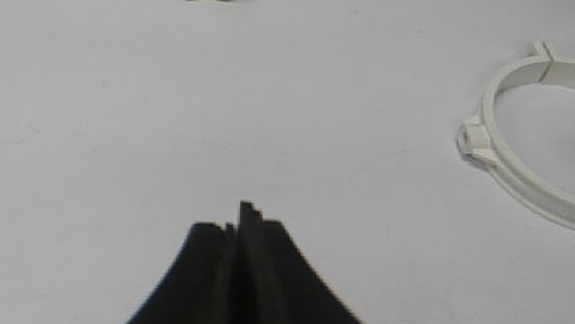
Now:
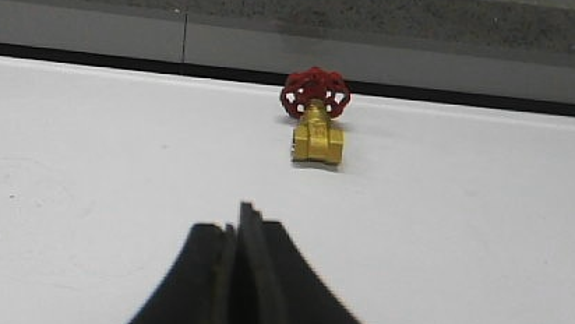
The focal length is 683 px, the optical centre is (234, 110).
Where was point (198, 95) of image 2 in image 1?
out of view
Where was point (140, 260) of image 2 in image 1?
[38, 122]
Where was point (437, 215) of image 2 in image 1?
[321, 40]
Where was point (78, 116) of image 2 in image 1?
out of view
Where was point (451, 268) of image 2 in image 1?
[329, 95]
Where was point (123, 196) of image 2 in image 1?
[14, 52]
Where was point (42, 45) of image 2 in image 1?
out of view
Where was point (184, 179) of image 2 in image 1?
[75, 25]
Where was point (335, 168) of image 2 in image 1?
out of view
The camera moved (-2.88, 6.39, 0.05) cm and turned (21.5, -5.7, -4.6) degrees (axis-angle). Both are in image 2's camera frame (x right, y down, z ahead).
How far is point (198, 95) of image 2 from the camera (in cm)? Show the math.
In image 1: out of view, so can't triangulate
Depth: about 55.8 cm
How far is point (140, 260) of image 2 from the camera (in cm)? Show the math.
In image 1: (38, 122)
Lens distortion: small
With the camera's turn undone = (38, 122) rotated by (-21.5, 5.7, 4.6) degrees = (87, 375)
Parallax in y = 375 - 260 = 115 px
Pixels from centre = 375 - 110 = 265 px
Depth = (focal length * move down - pixels from centre * move ahead) / parallax = (683 * 6.39 - 265 * 0.05) / 115 = (4364.37 - 13.25) / 115 = 4351.12 / 115 = 37.8 cm
